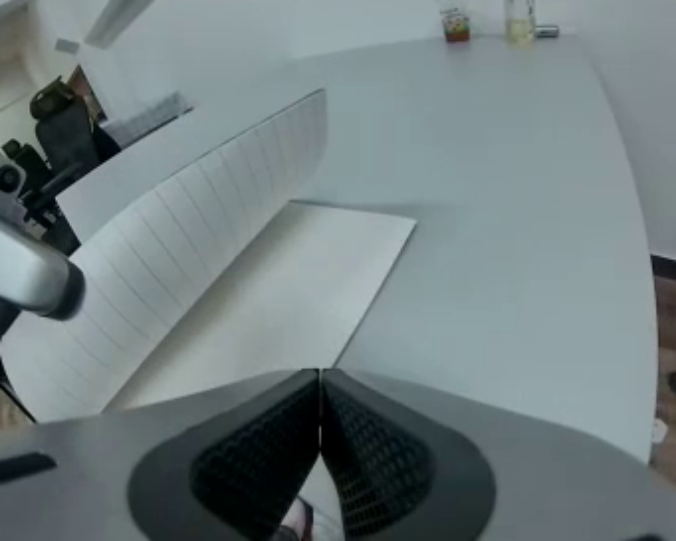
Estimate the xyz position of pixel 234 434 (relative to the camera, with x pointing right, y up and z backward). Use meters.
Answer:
(-0.024, -0.041, -0.069)

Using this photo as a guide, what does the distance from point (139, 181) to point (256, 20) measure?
1024 millimetres

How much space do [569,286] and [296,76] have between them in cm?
81.2

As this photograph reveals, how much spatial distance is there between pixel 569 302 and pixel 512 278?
0.102ft

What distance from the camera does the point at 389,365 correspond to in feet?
0.45

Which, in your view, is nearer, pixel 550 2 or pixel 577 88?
pixel 577 88

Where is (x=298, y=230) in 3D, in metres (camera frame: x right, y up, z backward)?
(-0.029, 0.029, -0.220)

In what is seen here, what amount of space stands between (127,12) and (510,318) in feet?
8.15

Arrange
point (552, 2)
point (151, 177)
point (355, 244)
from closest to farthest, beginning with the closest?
1. point (355, 244)
2. point (151, 177)
3. point (552, 2)

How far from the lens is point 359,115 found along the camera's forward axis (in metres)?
0.36

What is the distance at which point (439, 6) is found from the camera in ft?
1.88

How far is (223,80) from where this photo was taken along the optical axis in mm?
1311

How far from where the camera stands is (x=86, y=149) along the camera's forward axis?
1179 mm

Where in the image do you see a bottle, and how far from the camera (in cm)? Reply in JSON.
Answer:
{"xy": [518, 2], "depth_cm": 44.2}

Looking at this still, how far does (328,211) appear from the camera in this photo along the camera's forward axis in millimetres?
227

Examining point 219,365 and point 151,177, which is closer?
point 219,365

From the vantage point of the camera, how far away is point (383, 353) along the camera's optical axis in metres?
0.14

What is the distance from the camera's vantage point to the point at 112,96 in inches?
75.45

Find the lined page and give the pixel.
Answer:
(191, 236)

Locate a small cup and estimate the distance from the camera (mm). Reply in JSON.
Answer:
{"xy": [454, 18], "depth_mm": 568}
